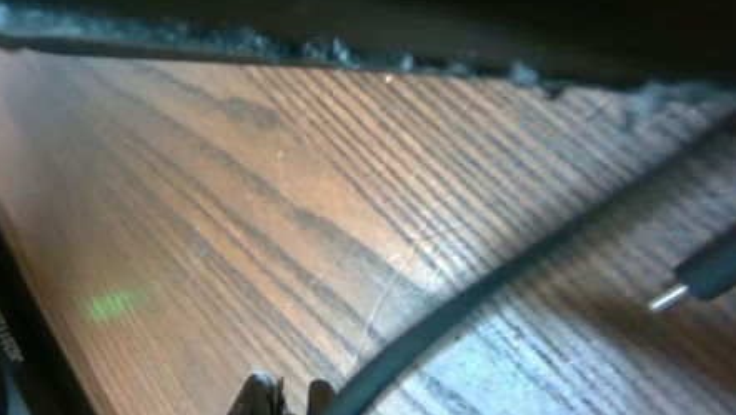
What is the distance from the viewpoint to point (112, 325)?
23.2cm

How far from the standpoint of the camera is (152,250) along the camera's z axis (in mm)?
201

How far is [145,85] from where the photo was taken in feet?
0.610

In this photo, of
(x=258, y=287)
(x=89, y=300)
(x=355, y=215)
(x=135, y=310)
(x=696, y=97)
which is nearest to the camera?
(x=696, y=97)

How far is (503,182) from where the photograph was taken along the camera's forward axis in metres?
0.114

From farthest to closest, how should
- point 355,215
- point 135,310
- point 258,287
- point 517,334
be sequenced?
1. point 135,310
2. point 258,287
3. point 355,215
4. point 517,334

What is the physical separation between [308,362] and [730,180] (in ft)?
0.362

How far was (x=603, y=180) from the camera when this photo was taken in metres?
0.103

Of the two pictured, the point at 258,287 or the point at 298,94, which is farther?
the point at 258,287

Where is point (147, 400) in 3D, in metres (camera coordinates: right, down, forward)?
(-0.095, 0.083, 0.222)

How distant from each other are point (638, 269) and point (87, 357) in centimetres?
25.0

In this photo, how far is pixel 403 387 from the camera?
0.137 meters

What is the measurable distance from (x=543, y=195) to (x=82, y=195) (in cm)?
20.2

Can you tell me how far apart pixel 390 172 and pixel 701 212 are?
0.200 feet

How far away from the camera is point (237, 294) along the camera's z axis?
172mm

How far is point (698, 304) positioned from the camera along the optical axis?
0.097 metres

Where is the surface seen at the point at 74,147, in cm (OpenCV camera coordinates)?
(-13.2, -2.7, 22.9)

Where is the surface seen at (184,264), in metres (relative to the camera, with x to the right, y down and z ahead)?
(-0.066, 0.020, 0.188)

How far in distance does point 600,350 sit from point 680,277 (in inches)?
0.79

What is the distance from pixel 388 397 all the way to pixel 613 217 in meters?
0.072

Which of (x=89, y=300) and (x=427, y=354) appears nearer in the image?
(x=427, y=354)

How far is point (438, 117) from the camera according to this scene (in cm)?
12.0
